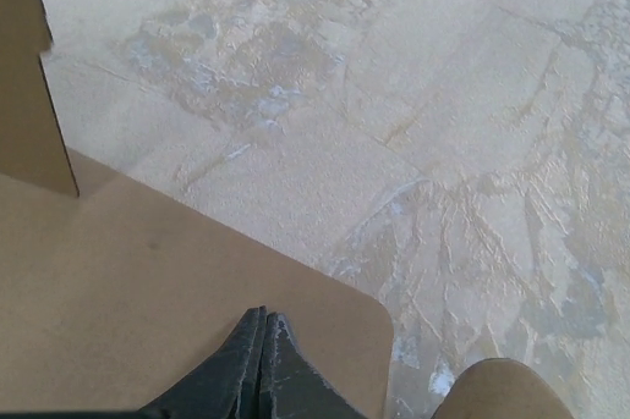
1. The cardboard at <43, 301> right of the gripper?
Nope
